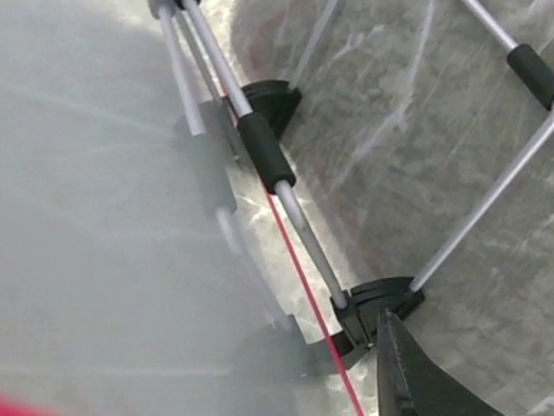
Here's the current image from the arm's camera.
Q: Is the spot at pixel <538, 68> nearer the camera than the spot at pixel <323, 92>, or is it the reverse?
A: Should be the spot at pixel <538, 68>.
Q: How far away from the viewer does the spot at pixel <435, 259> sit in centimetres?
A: Depth: 24.9 cm.
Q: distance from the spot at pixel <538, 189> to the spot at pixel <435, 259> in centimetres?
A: About 6.1 cm apart.
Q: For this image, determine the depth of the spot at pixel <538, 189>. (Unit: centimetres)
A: It's 20.4 cm away.
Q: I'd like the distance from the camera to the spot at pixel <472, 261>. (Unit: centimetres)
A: Looks like 23.3 cm.
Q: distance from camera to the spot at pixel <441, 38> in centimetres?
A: 24.7 cm from the camera.
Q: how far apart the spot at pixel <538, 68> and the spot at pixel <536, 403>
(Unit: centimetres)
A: About 12.8 cm, straight-line.
